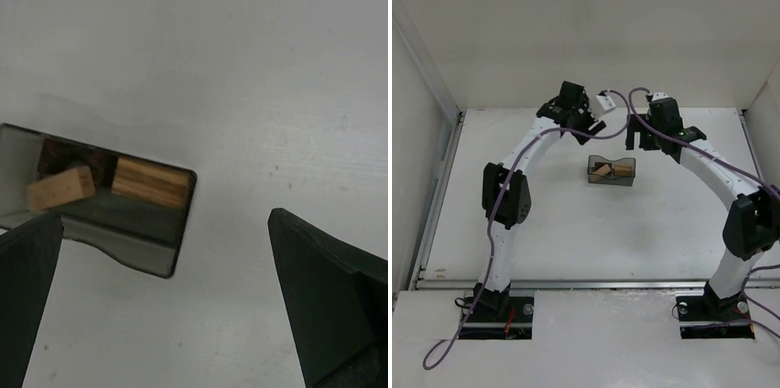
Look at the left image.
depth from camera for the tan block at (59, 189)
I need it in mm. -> 296 mm.
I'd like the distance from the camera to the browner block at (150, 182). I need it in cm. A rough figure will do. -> 29 cm.
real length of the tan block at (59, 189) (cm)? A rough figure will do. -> 6 cm.
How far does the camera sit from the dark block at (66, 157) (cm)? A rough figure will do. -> 33 cm.
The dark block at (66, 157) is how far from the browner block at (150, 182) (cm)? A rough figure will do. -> 9 cm.
